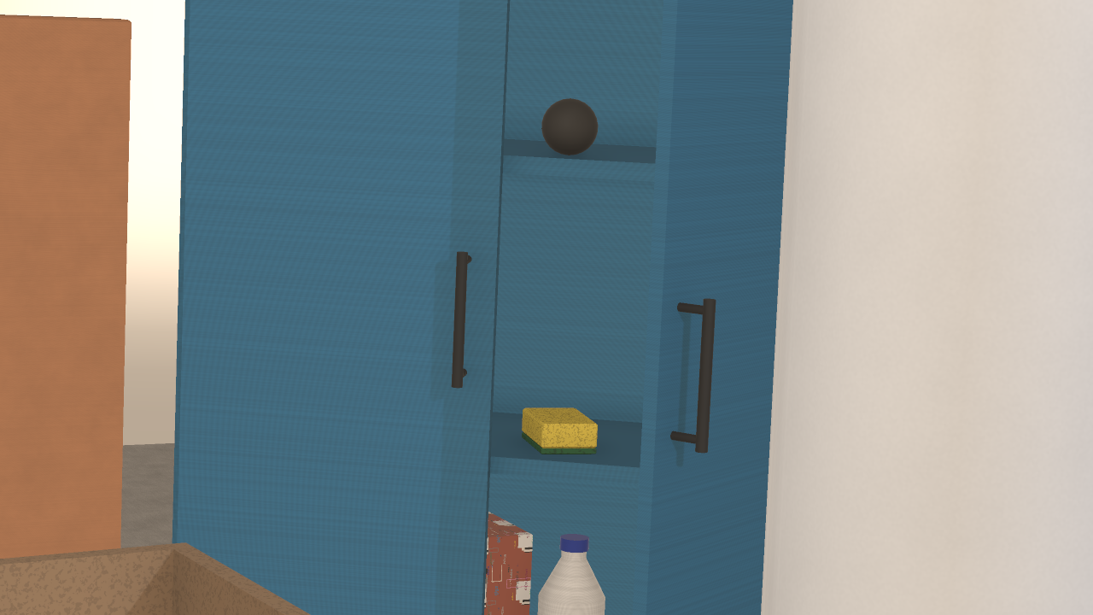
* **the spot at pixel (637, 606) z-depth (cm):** 208
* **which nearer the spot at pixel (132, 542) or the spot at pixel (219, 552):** spot at pixel (219, 552)
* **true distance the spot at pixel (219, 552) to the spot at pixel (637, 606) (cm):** 54
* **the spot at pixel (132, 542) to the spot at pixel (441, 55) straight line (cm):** 244
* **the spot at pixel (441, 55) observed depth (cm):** 233
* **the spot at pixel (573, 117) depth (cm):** 236
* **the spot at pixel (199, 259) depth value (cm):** 240
